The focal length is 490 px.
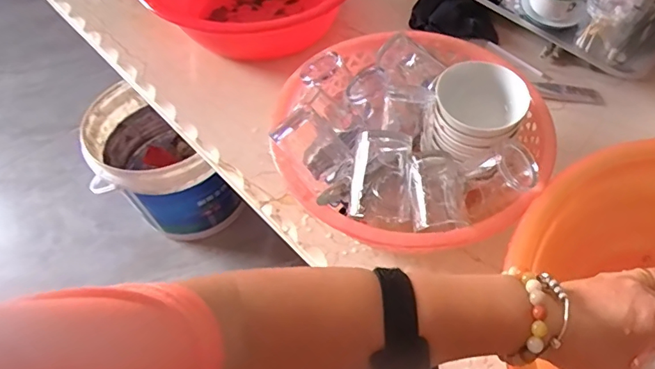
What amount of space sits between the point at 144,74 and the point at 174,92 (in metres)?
0.042

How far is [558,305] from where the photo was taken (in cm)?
30.2

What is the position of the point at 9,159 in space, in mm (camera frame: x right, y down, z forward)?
(-711, -61, 1250)

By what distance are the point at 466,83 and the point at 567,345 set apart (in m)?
0.278

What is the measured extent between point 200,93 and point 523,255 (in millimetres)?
494

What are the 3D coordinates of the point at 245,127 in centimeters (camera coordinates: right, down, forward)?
(-10.0, -7.4, 65.2)

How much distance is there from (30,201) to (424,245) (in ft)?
3.417

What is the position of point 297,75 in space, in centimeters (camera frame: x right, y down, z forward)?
(-3.0, -11.7, 53.7)

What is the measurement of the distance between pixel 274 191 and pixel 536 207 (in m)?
0.303

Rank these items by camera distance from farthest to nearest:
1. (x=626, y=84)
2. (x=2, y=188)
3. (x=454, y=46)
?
1. (x=2, y=188)
2. (x=626, y=84)
3. (x=454, y=46)

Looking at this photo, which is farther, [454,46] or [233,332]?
[454,46]

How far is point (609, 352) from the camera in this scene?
30.3cm

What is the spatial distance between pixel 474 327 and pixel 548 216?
6.17 inches

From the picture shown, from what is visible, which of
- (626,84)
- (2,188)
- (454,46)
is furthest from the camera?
(2,188)

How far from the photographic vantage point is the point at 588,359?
0.305 m

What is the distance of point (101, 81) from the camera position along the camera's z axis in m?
1.285

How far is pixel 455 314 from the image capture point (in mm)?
299

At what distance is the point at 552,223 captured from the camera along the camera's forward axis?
41.8 centimetres

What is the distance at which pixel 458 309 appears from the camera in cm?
29.9

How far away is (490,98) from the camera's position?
48.4 cm

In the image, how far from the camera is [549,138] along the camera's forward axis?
0.482m

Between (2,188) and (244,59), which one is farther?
(2,188)

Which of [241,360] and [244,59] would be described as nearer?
[241,360]
